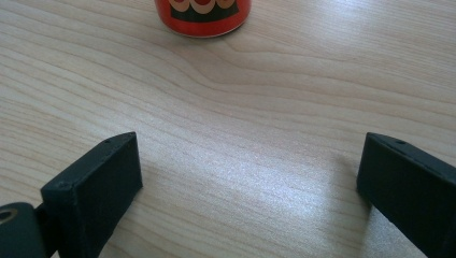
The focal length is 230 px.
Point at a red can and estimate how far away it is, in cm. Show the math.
Location: (197, 18)
Edges: (160, 18), (245, 18)
Size in the image = 245 - 160 = 85 px
True size ~ 4.8 cm
Depth = focal length * true size / size in the image = 230 * 4.8 / 85 = 13.0 cm
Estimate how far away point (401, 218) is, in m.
0.069
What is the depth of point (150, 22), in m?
0.144
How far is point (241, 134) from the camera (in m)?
0.109
